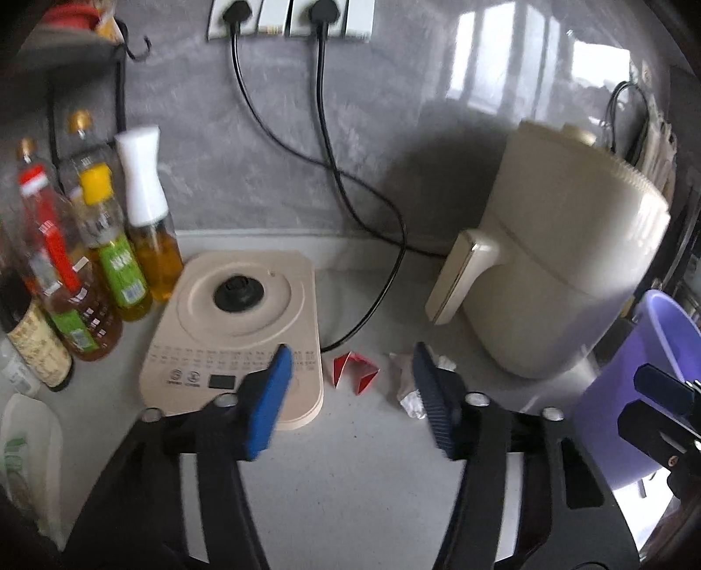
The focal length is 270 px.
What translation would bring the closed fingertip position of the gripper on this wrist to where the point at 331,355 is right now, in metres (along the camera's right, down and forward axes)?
(-0.018, 0.039, 0.131)

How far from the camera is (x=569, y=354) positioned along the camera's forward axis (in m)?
0.217

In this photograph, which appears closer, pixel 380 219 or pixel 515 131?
pixel 515 131

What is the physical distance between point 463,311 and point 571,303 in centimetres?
16.2

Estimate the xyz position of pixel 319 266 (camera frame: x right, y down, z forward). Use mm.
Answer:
(-42, -21, 369)

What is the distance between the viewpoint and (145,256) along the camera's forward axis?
0.245 metres

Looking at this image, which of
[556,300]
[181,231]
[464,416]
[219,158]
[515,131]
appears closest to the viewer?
[464,416]

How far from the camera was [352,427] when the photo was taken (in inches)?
8.11

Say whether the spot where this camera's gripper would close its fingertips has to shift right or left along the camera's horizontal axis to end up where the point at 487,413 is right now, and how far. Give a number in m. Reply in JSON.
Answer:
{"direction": "right", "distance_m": 0.041}

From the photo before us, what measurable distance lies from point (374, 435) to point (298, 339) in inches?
4.35

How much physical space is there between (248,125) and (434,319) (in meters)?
0.301

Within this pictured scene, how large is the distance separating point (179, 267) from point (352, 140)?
260 millimetres

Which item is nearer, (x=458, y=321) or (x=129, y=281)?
(x=129, y=281)

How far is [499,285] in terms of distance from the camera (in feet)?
0.827

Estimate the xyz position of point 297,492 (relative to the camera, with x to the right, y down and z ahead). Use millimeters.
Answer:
(-40, 159, 155)

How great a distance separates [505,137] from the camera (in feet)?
0.950

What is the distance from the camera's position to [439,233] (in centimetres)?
37.9

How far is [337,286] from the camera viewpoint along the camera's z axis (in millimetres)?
348

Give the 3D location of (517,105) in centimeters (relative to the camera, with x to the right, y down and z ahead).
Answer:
(23.0, -24.3, 25.8)

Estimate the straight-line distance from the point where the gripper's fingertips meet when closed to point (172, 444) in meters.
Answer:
0.092

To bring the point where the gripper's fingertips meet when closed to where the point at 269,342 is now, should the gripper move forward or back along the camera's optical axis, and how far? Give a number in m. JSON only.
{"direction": "forward", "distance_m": 0.103}

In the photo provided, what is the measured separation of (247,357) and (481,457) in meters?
0.208

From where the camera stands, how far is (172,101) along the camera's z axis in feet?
0.680

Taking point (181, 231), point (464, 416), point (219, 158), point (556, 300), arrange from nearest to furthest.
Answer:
point (464, 416) → point (556, 300) → point (219, 158) → point (181, 231)

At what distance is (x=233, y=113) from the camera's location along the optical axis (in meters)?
0.237

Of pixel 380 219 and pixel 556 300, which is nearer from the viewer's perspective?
pixel 556 300

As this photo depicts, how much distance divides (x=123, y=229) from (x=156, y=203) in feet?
0.157
